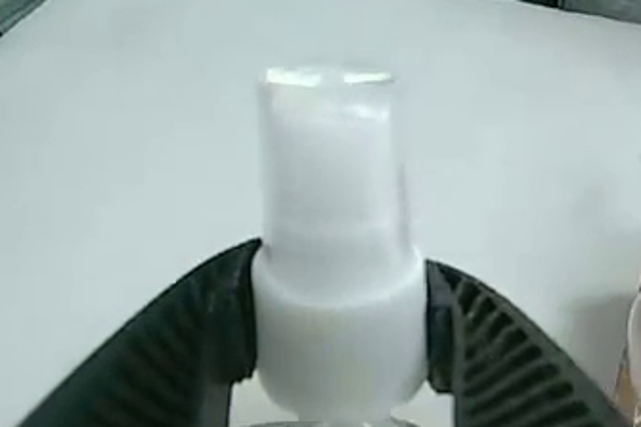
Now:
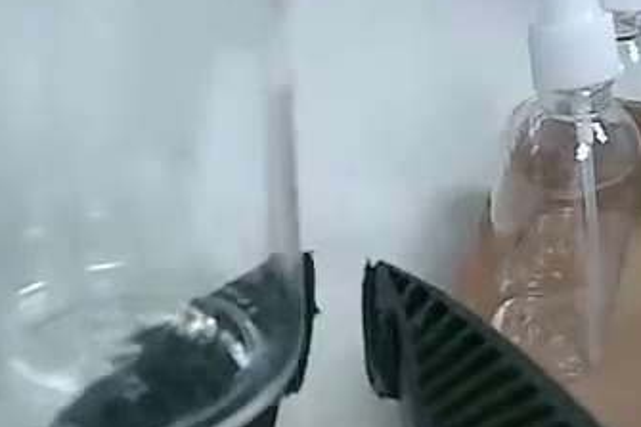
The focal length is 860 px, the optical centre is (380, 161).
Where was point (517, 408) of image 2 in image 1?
on the gripper
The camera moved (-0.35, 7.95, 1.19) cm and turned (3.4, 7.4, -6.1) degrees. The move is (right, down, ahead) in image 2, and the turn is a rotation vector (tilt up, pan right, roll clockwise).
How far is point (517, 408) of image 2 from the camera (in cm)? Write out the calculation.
Match in image 1: it moves with the camera, so can't triangulate
Depth by eye ≈ 10.1 cm
